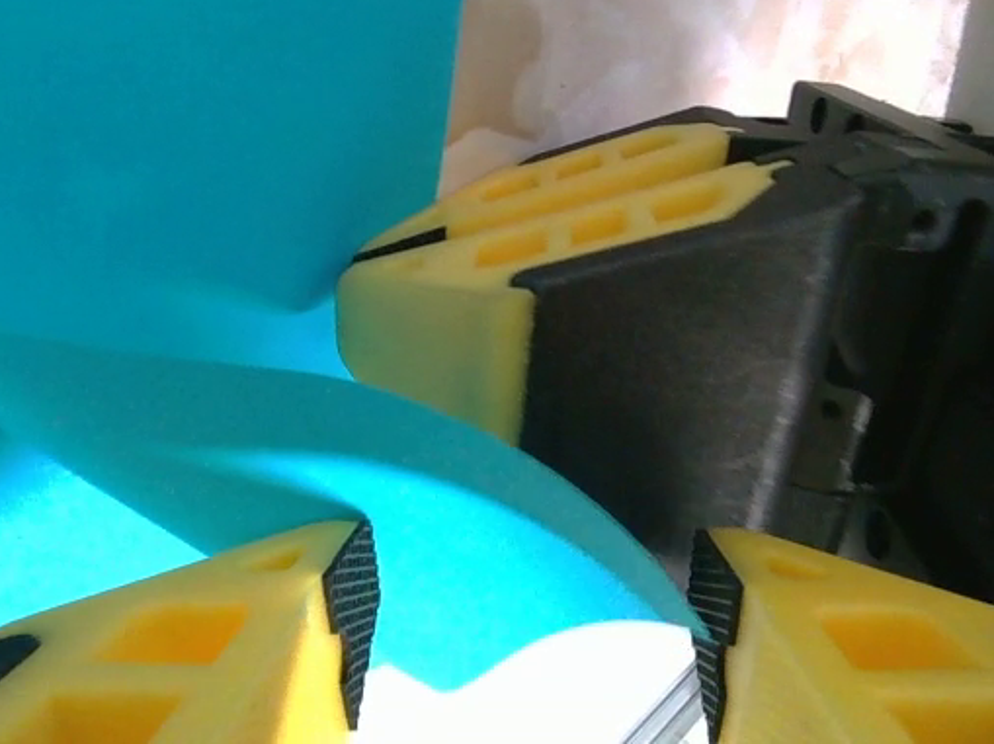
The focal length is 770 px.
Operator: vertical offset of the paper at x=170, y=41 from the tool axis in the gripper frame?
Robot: up by 58 millimeters
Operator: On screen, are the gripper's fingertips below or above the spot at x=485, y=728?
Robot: above
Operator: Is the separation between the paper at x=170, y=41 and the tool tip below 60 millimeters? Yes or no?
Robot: no
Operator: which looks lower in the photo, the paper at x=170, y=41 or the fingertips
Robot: the fingertips
